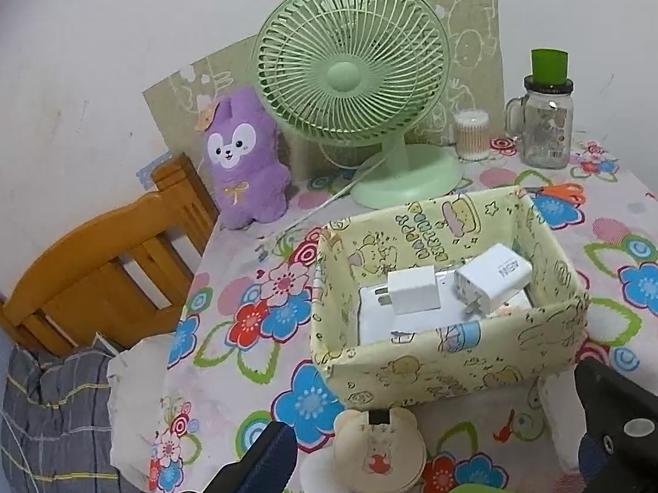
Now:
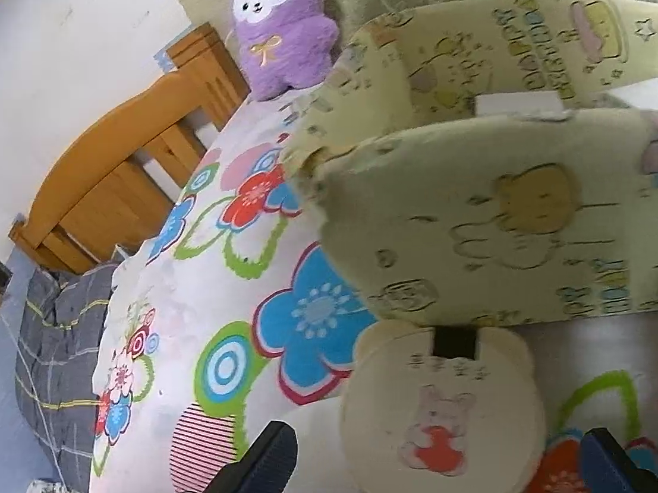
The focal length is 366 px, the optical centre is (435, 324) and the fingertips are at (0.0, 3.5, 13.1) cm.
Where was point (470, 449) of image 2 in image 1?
[392, 462]
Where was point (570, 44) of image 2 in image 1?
[443, 229]
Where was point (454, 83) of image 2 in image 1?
[375, 260]
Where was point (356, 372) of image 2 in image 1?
[338, 435]
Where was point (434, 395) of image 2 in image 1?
[373, 441]
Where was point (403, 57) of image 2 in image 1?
[345, 249]
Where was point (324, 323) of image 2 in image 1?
[315, 410]
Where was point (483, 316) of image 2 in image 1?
[395, 402]
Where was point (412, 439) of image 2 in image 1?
[366, 461]
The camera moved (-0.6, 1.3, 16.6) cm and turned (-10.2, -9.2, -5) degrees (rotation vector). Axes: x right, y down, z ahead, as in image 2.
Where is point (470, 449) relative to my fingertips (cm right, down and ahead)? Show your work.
Same point in image 1: (392, 462)
Lens distortion: too large to triangulate
Estimated depth ≈ 11.8 cm
Right of the camera ≈ 1.2 cm
Down from the camera ≈ 4.2 cm
Offset = (right, down, depth) - fingertips = (1.2, 4.2, 11.8) - (0.0, 3.5, 13.1) = (1.2, 0.7, -1.3) cm
If I closed now, would that point be between the fingertips? yes
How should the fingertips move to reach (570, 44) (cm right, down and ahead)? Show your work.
Same point in image 1: (443, 229)
Lens distortion: too large to triangulate
Estimated depth ≈ 15.5 cm
Right of the camera ≈ 7.8 cm
Down from the camera ≈ -16.2 cm
Offset = (right, down, depth) - fingertips = (7.8, -16.2, 15.5) - (0.0, 3.5, 13.1) = (7.8, -19.7, 2.4) cm
If I closed now, would that point be between the fingertips? no
